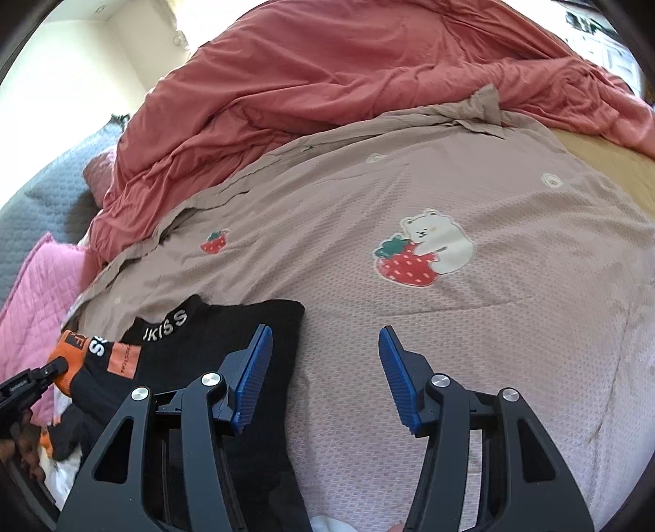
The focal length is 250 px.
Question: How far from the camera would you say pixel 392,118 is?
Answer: 14.3 inches

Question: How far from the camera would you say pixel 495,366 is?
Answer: 5.3 inches

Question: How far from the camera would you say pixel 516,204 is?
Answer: 7.8 inches

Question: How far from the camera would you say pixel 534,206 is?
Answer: 7.5 inches

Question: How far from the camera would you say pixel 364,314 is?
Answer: 8.1 inches

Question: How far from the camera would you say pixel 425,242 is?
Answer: 8.7 inches

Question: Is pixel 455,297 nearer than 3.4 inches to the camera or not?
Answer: no

